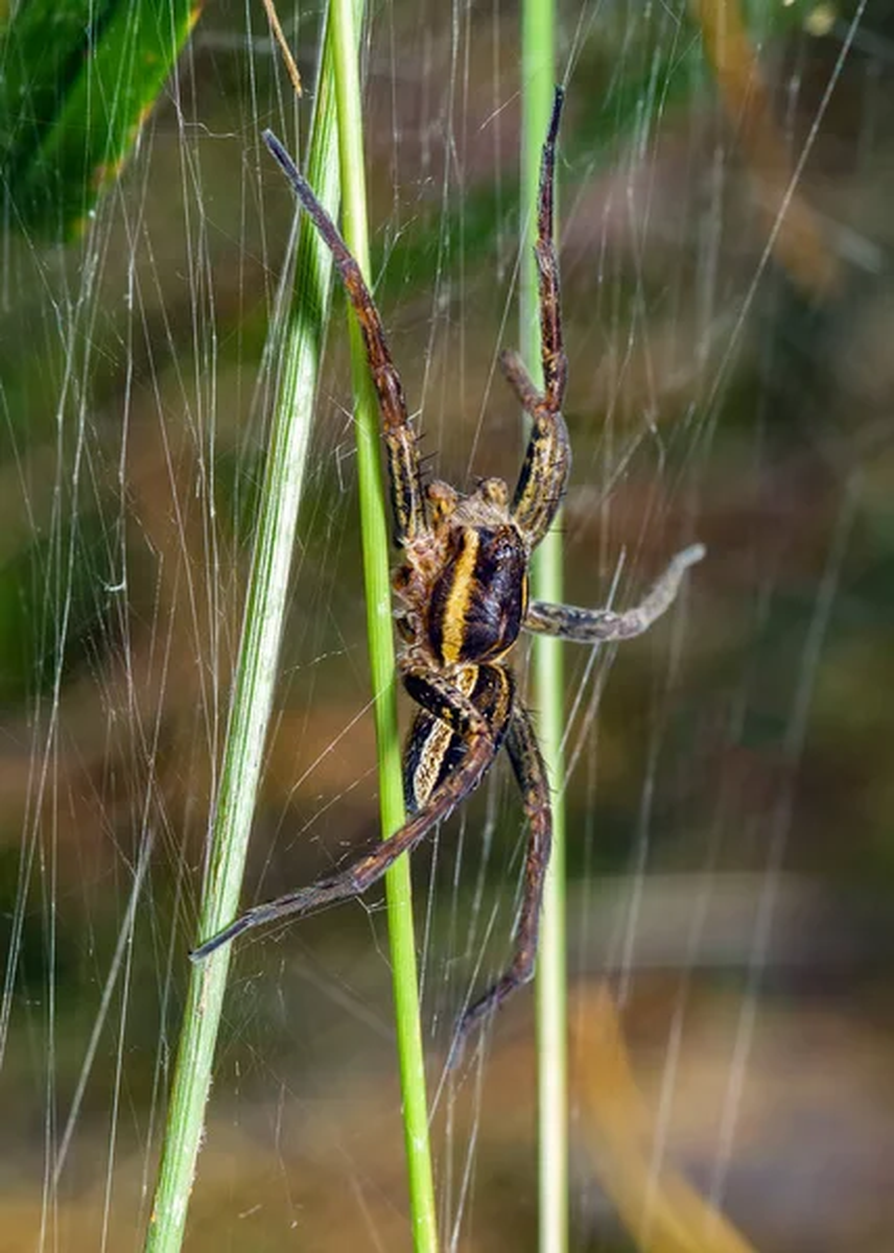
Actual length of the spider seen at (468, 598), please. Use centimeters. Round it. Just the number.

4

